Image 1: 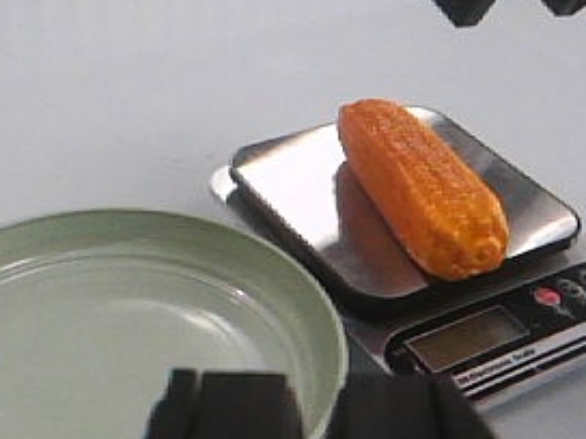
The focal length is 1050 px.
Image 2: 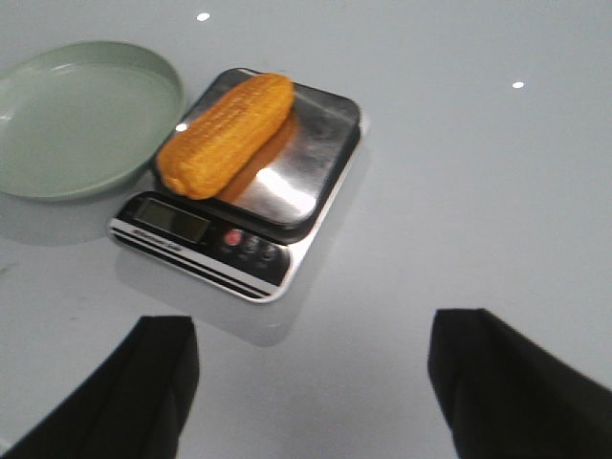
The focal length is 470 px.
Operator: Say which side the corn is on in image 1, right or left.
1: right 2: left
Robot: 1
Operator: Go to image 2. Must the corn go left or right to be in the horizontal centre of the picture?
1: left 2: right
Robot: 2
